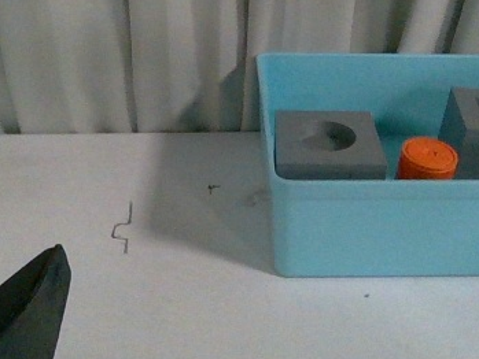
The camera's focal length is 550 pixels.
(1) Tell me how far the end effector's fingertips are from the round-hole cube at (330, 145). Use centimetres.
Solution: 38.3 centimetres
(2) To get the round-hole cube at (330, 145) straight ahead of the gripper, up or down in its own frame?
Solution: down
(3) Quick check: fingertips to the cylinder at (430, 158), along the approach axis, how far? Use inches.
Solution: 12.4 inches
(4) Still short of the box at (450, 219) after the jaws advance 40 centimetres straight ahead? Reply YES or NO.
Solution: NO
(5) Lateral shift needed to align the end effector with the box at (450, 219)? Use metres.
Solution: right: 0.157 metres
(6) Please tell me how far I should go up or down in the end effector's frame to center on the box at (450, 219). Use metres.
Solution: down: 0.189 metres
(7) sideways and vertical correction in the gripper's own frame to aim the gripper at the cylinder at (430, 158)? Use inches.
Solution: right: 6.3 inches and down: 7.0 inches
